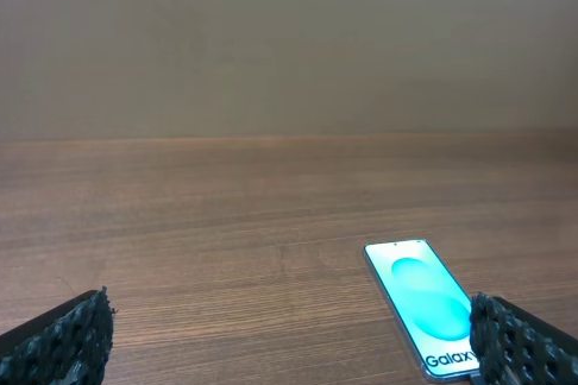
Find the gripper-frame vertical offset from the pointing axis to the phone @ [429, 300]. 166 millimetres down
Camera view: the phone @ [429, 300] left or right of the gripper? Right
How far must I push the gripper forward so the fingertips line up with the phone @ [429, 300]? 177 millimetres
